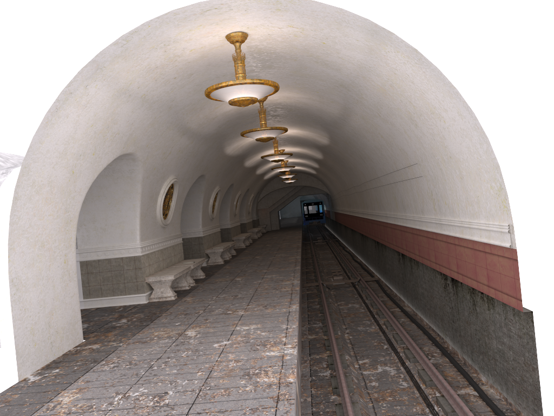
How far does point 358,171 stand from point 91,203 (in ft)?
28.2

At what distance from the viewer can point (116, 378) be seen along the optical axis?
519 cm

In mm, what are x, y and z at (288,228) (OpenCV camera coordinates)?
(834, 1566, 36081)

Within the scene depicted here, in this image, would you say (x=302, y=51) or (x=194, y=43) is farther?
(x=302, y=51)

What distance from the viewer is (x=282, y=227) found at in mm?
39027

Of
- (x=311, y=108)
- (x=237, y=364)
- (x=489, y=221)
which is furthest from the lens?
(x=311, y=108)

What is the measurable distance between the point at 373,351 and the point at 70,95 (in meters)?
6.60

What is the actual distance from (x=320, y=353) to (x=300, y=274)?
352cm

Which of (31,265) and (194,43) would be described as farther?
(194,43)

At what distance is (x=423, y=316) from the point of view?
403 inches

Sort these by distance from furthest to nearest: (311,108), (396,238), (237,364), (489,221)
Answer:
(396,238) > (311,108) > (489,221) > (237,364)

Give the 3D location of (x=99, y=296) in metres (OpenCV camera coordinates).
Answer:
(-3.62, 1.81, 9.80)

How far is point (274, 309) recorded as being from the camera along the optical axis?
7888mm

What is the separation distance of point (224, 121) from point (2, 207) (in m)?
5.39

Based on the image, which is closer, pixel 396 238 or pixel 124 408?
pixel 124 408

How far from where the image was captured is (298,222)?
46.4m

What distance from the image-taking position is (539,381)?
201 inches

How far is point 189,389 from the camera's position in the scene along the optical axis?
4628 millimetres

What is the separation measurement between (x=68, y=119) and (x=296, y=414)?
14.1 feet

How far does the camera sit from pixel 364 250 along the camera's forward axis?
19491mm

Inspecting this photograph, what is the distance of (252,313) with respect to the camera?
7.77 metres

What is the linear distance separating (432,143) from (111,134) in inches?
186

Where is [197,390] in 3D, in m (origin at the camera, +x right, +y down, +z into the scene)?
(-0.76, 1.74, 4.57)
